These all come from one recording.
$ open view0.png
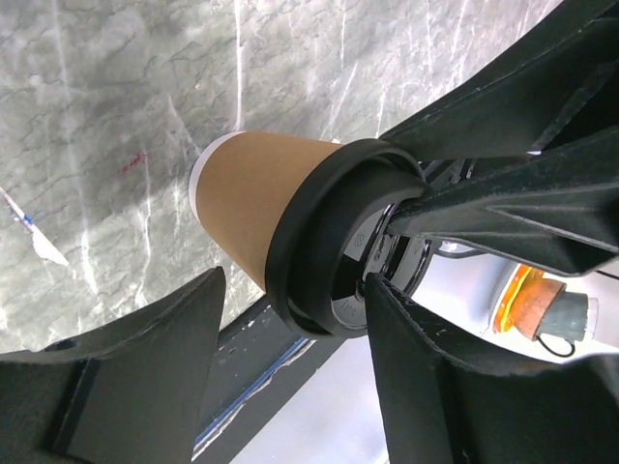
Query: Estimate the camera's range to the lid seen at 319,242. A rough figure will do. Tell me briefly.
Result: Estimated at 13 cm.
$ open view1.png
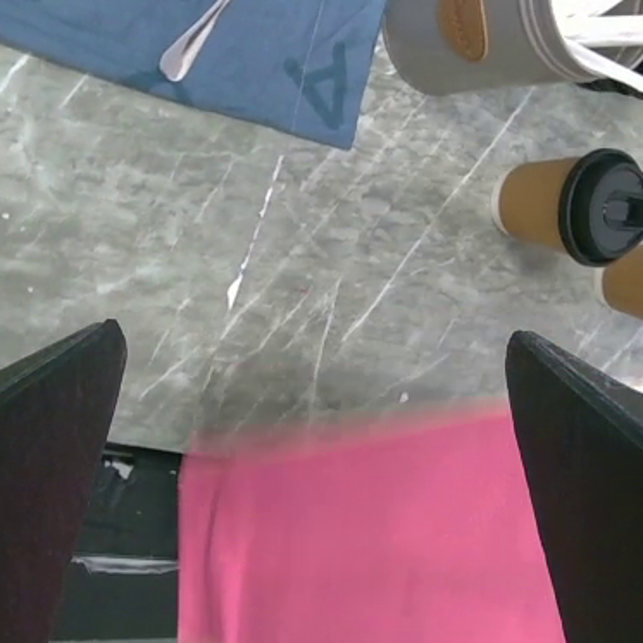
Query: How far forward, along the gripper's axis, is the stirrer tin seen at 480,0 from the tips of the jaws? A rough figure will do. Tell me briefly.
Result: Close to 30 cm.
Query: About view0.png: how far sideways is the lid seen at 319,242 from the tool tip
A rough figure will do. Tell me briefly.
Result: I'd say 1 cm right.
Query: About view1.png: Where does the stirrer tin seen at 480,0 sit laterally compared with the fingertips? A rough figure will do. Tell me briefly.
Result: 9 cm right, more or less.
